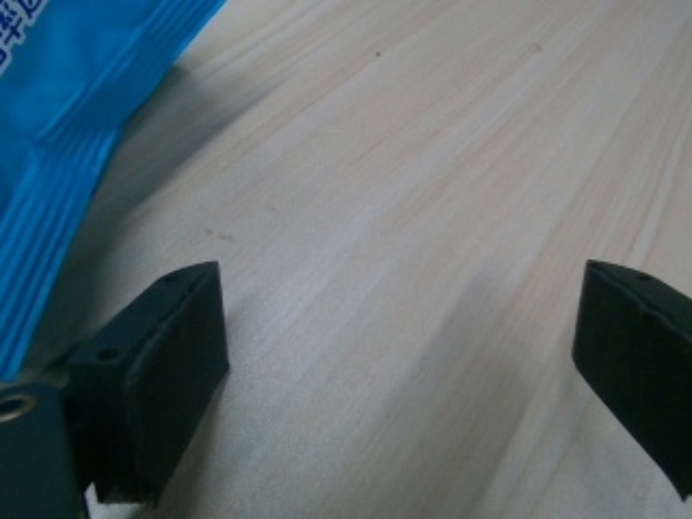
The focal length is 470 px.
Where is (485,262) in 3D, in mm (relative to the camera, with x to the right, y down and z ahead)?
(38, 1, 127)

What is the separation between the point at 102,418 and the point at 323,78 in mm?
127

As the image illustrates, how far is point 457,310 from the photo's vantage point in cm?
11.8

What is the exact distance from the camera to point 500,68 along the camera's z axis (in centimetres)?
17.5

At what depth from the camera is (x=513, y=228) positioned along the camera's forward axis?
0.135 meters

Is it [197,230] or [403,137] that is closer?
[197,230]

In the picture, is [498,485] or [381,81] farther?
[381,81]

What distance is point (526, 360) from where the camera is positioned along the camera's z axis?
113 millimetres

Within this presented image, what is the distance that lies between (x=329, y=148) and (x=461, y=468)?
0.093 meters

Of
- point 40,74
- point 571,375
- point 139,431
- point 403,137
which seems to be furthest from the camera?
point 403,137

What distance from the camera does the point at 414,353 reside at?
11.1cm

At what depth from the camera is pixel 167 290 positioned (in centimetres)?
7.8

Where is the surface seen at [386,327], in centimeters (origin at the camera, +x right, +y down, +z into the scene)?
(1.0, 1.6, 11.3)

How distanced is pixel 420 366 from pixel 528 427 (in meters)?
0.028

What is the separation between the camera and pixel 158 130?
5.28 inches

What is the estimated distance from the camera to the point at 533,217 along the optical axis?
0.138 m

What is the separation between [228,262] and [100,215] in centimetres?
3.4
